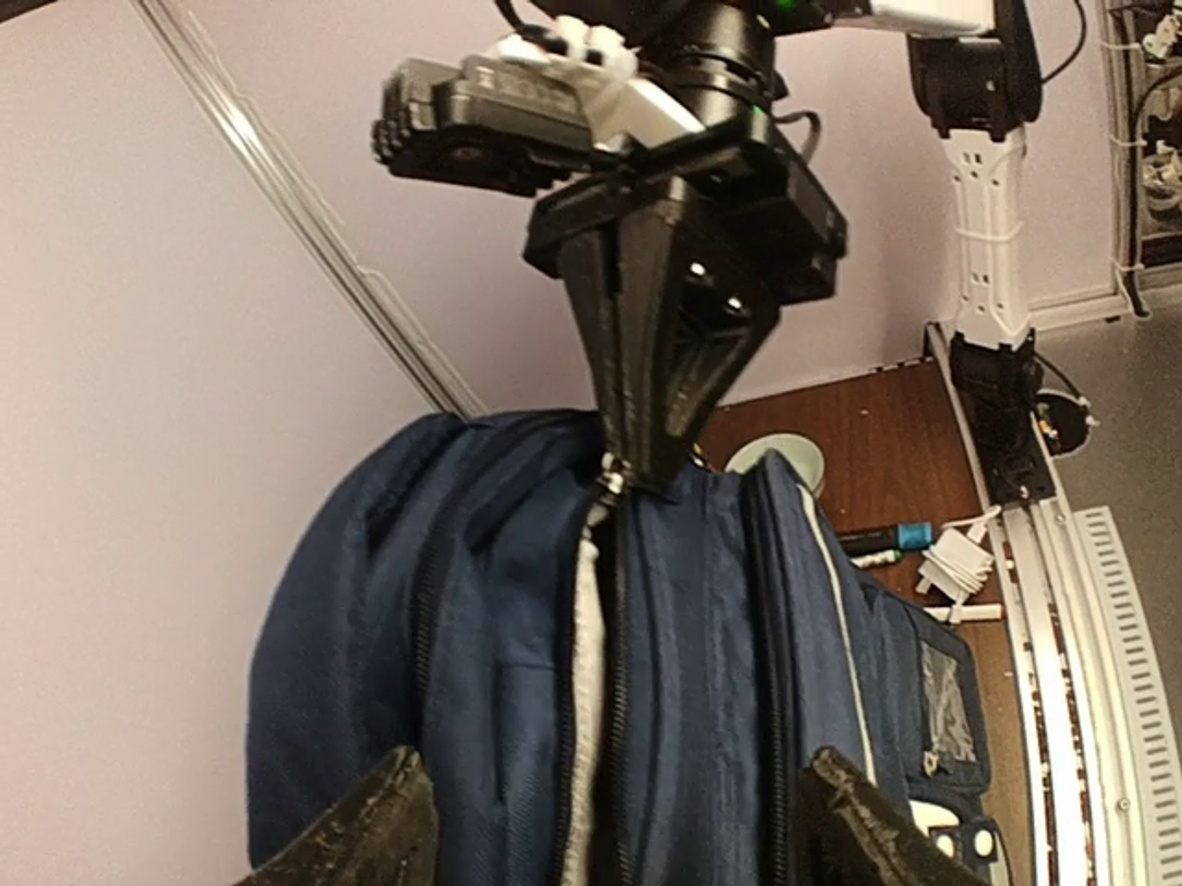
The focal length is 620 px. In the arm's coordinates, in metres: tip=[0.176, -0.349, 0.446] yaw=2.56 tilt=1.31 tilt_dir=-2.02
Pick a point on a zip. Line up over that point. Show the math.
Zip: pixel (769, 613)
Where the gripper would land: (705, 840)
Offset right in the image ≈ 0.021 m
Offset up in the image ≈ 0.065 m
Image right, in the arm's axes = (cos(yaw), sin(yaw)) = (cos(2.56), sin(2.56)) = (-0.836, 0.549)
Image up, in the arm's axes = (-sin(yaw), cos(yaw)) = (-0.549, -0.836)
Move = offset right * image right + offset up * image up = 0.021 * (-0.836, 0.549) + 0.065 * (-0.549, -0.836) = (-0.053, -0.043) m
Goal = tip + move = (0.176, -0.349) + (-0.053, -0.043) = (0.123, -0.392) m
Distance to move = sqrt((-0.053)^2 + (-0.043)^2) = 0.068 m
Lined up before the move (within 0.02 m)? 0.068 >= 0.02, so no
